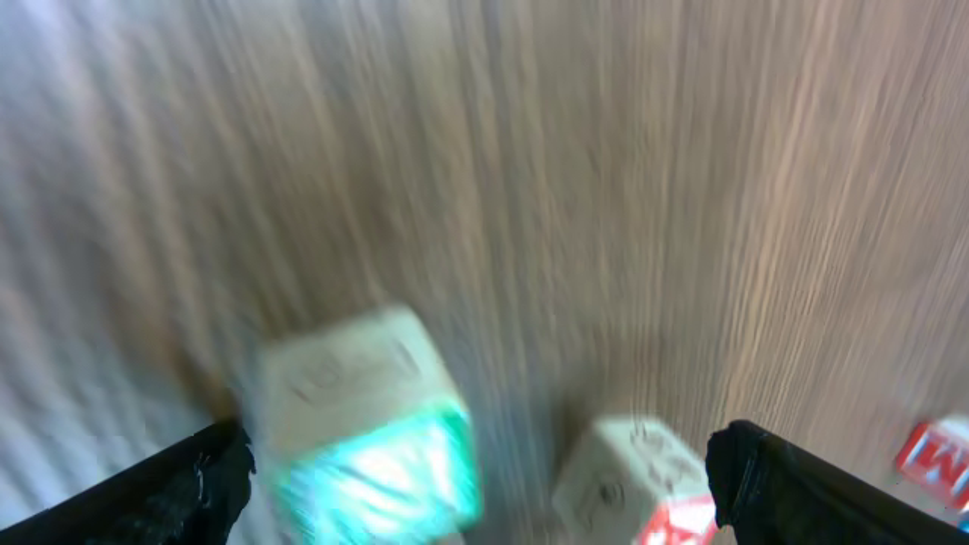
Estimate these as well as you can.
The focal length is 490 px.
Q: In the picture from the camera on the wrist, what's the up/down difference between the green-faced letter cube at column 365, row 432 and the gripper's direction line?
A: up by 1.9 cm
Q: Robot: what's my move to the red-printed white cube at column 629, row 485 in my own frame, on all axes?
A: right by 3.6 cm, then down by 2.7 cm, then forward by 1.4 cm
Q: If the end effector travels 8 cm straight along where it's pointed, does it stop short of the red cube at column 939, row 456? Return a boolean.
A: true
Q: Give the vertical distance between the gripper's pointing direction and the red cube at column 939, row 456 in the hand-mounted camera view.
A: down by 11.2 cm
